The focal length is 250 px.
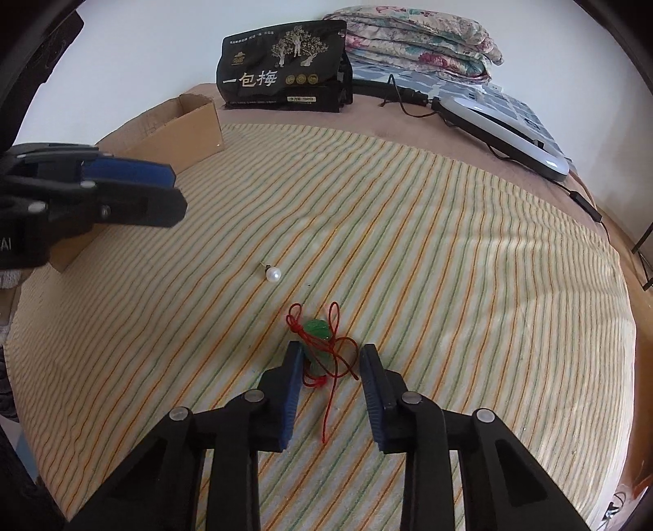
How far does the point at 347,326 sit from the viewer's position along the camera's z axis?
0.129 meters

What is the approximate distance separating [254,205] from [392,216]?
103 millimetres

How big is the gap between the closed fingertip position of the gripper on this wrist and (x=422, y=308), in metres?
0.056

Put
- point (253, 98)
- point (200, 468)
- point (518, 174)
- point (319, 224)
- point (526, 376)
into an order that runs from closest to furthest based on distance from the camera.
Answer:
point (200, 468), point (526, 376), point (319, 224), point (518, 174), point (253, 98)

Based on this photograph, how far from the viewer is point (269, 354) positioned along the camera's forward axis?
120mm

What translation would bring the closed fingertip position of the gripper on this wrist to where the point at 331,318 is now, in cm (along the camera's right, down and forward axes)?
(0.0, -1.8, 0.2)

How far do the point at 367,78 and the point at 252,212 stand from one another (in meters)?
0.628

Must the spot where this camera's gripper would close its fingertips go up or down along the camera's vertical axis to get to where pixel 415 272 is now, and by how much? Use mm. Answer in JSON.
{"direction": "up", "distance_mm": 44}

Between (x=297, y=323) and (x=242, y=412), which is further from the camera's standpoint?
(x=297, y=323)

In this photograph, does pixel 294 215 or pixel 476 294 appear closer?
pixel 476 294

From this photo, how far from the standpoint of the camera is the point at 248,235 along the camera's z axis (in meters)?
0.163

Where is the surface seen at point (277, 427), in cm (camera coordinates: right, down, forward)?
(-1.5, 4.3, 6.6)

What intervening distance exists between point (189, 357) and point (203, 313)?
0.090 ft

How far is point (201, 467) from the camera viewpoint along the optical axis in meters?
0.055

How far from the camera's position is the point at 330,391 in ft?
0.368

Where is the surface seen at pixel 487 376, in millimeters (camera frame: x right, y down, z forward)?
(86, 50, 110)

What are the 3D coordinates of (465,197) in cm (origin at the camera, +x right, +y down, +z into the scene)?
(11.8, -7.5, 18.5)

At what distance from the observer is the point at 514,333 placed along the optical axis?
0.121 m

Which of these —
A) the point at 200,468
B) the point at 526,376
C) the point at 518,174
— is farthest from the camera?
the point at 518,174

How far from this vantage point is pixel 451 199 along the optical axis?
0.597 ft

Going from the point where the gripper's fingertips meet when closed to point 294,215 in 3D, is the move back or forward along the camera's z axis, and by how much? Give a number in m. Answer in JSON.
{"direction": "forward", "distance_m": 0.044}

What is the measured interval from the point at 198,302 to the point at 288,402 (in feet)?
0.300

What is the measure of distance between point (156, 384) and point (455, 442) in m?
0.145

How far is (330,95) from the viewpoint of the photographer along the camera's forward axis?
283 mm

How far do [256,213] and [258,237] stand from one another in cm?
2.5

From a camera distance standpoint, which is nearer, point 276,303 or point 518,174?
point 276,303

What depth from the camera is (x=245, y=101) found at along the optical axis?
32.6 centimetres
